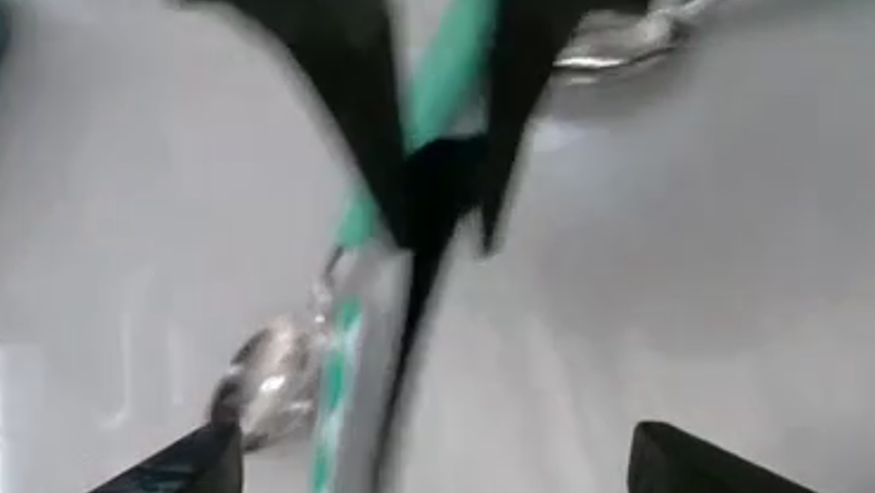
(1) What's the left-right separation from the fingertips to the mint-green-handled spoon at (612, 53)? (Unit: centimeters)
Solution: Right: 5.8 centimeters.
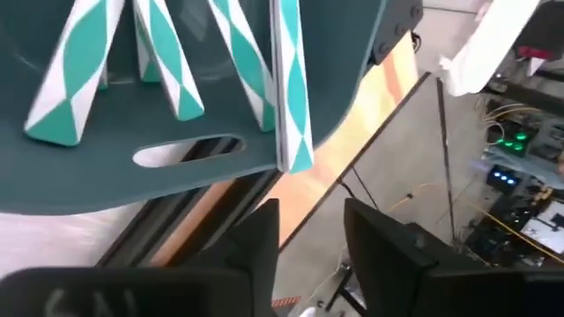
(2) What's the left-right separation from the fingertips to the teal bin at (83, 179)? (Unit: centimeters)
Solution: Left: 7.1 centimeters.
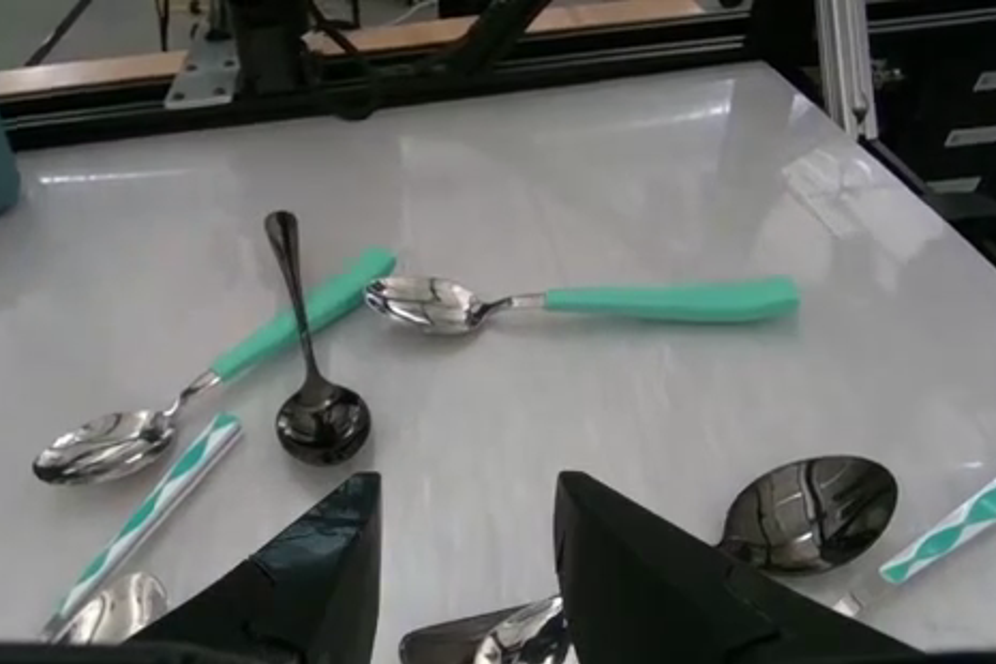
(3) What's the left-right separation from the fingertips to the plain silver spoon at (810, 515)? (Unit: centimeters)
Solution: Right: 12.3 centimeters.
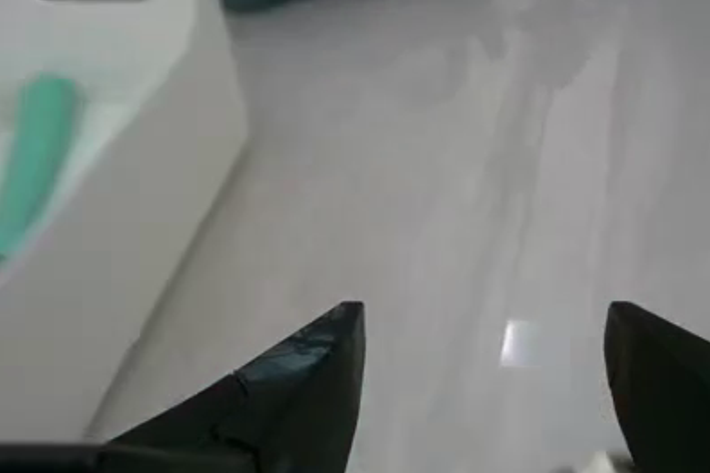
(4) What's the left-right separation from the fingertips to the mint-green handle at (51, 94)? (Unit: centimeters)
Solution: Left: 17.8 centimeters.
